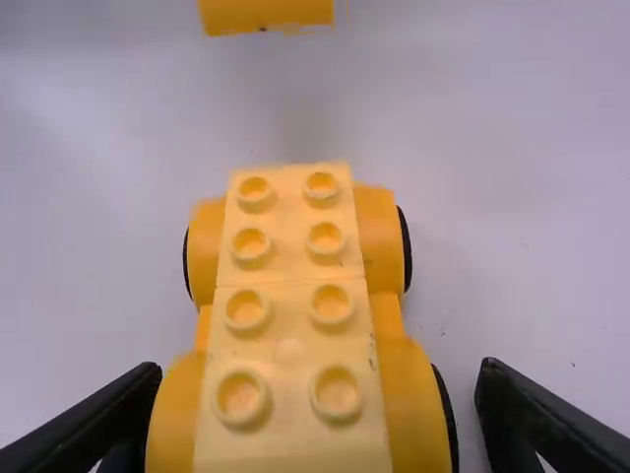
<question>Within 0.6 inches, is the end effector aimed at the pale yellow block near (x=289, y=226)?</question>
<answer>No</answer>
